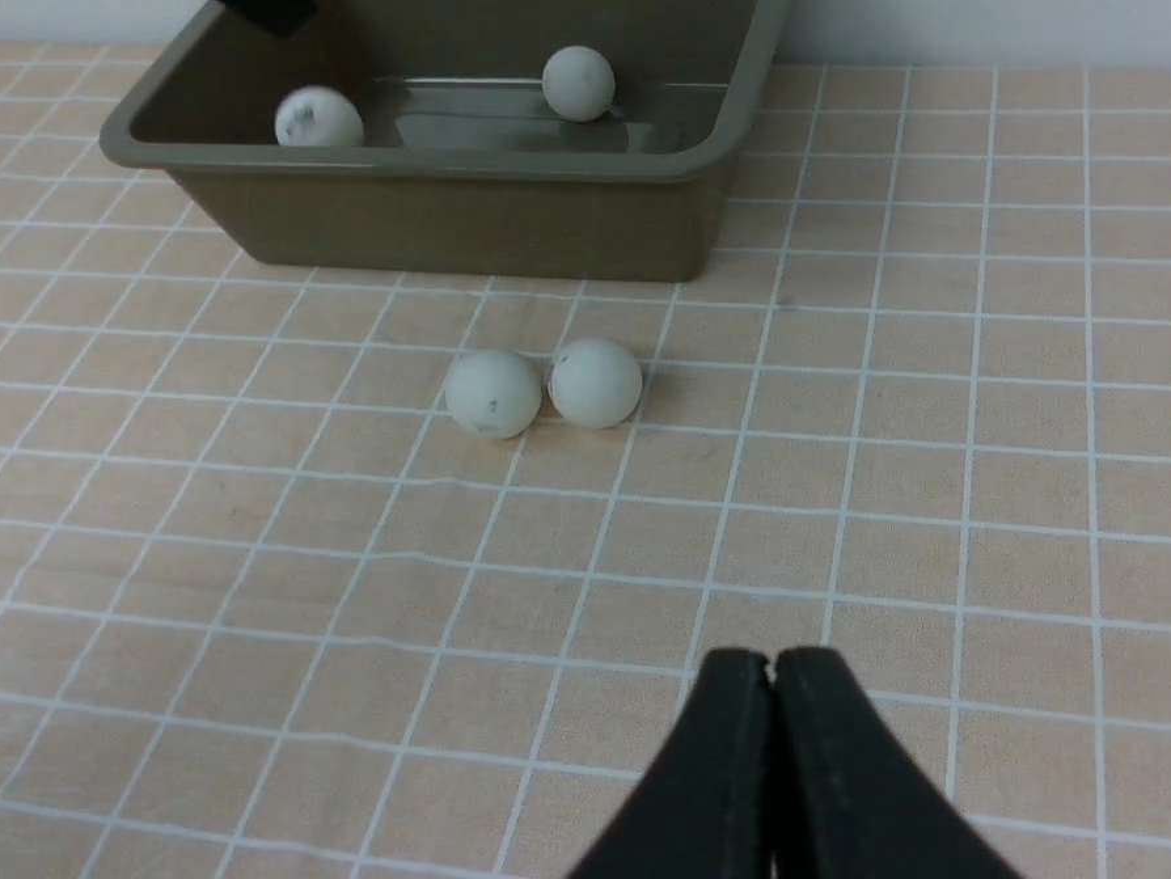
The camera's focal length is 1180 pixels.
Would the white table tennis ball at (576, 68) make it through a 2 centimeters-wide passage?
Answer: No.
